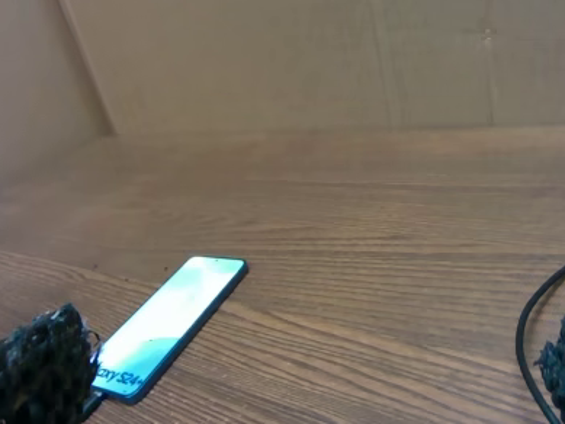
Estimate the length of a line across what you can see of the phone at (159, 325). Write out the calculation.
Real size ≈ 15.4 cm
Endpoints: (104, 392), (218, 257)
Size in pixels = sqrt((218 - 104)^2 + (392 - 257)^2) = 177 px
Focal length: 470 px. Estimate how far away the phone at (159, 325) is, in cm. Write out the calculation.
Depth = focal length * real size / size in pixels = 470 * 15.4 / 177 = 40.9 cm
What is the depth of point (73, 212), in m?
0.702
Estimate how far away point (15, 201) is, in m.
0.815
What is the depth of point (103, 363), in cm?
37.8
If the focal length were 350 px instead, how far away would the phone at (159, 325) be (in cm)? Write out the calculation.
Depth = focal length * real size / size in pixels = 350 * 15.4 / 177 = 30.5 cm
